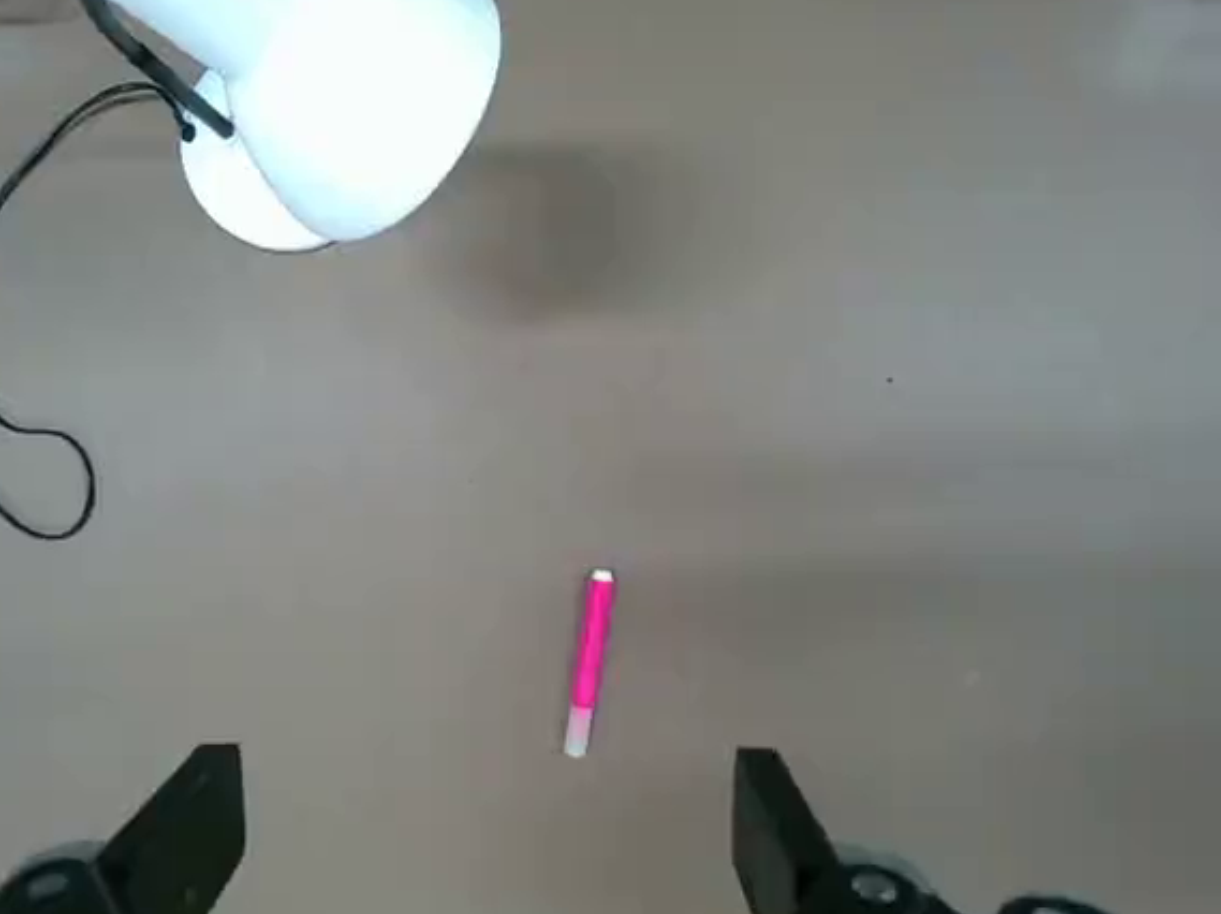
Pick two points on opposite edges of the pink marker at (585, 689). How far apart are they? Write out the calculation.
Physical size ~ 13.4 cm
Edges: (576, 757), (603, 570)
Apparent size = sqrt((603 - 576)**2 + (757 - 570)**2) = 189 px
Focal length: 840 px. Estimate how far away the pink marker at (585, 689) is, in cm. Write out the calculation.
Depth = focal length * physical size / apparent size = 840 * 13.4 / 189 = 59.6 cm
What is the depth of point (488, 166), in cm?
56.7
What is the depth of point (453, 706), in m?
0.592
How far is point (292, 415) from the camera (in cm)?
57.7
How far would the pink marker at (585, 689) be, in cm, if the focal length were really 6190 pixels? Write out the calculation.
Depth = focal length * physical size / apparent size = 6190 * 13.4 / 189 = 438.9 cm
